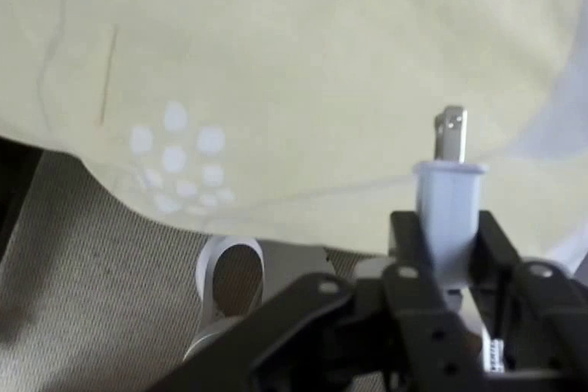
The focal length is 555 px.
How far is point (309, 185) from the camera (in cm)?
26.7
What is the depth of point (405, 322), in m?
0.10
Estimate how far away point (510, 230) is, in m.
0.27
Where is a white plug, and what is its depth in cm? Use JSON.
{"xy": [448, 203], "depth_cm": 15.2}
